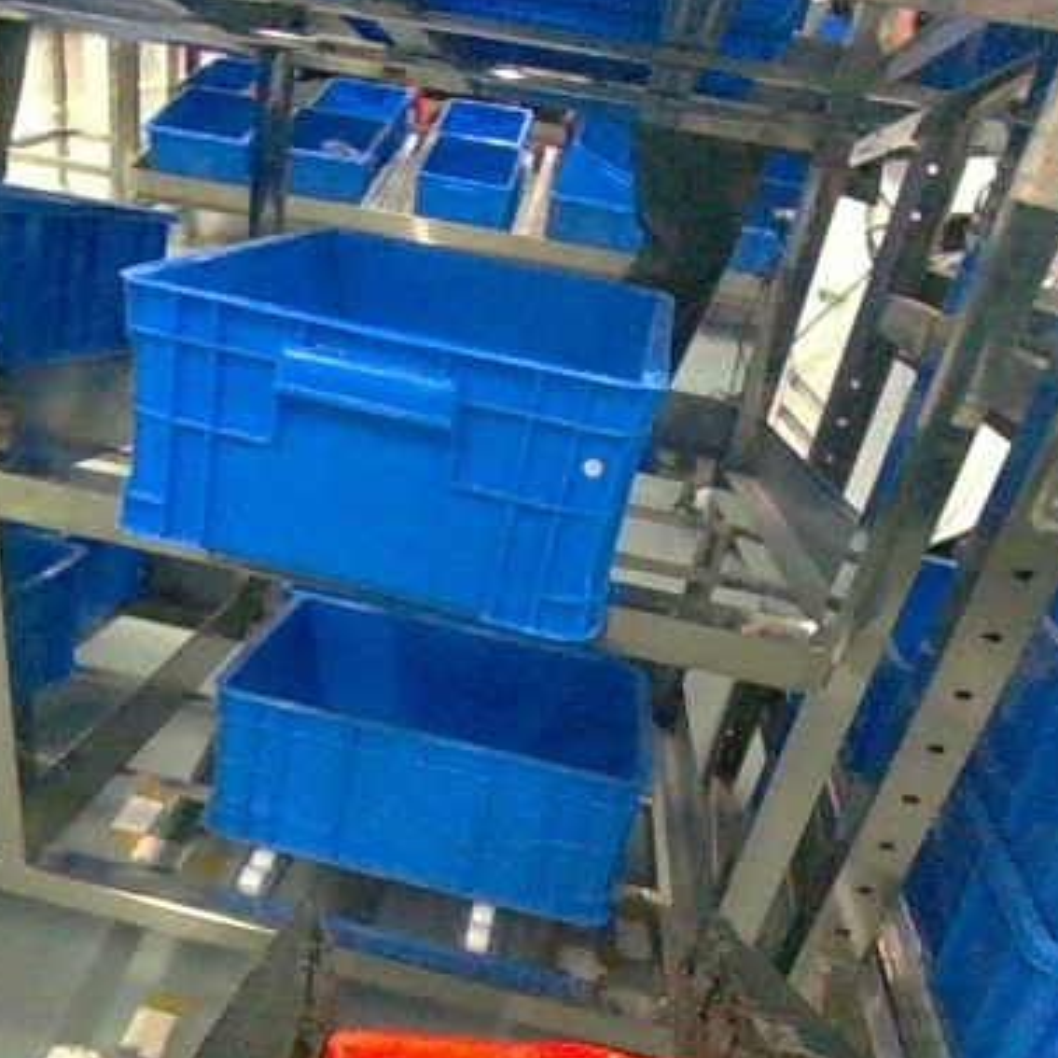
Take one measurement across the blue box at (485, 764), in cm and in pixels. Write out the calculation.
Actual span ~ 40.4 cm
Opposite edges: (218, 702), (635, 799)
Span in the image = sqrt((635 - 218)**2 + (799 - 702)**2) = 428 px
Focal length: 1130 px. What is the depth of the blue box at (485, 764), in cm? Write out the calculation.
Distance from the camera = focal length * actual span / span in the image = 1130 * 40.4 / 428 = 106.7 cm
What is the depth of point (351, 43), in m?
1.09
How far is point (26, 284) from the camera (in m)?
1.09
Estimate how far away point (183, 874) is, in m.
1.45
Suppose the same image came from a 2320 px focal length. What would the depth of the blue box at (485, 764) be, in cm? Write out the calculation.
Distance from the camera = focal length * actual span / span in the image = 2320 * 40.4 / 428 = 219.0 cm
